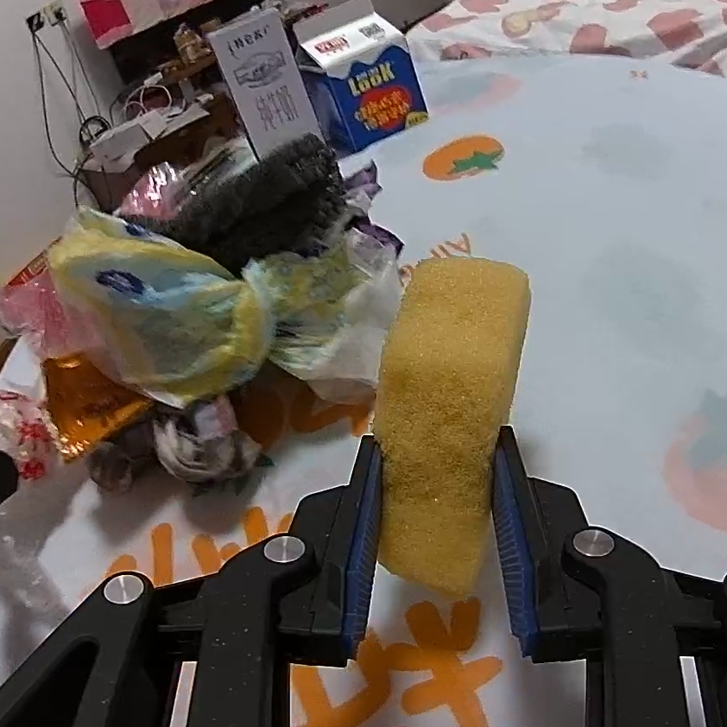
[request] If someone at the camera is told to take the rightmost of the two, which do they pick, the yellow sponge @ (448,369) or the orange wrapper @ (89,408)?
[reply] the yellow sponge
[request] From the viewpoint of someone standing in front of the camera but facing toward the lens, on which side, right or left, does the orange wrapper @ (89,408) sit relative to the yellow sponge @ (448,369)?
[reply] right
